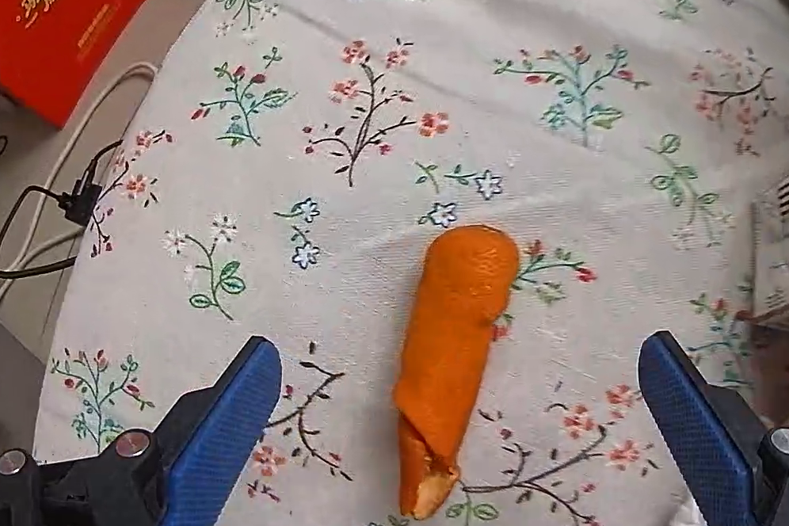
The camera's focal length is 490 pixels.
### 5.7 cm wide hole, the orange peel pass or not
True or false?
true

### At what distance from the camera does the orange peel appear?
13.0 cm

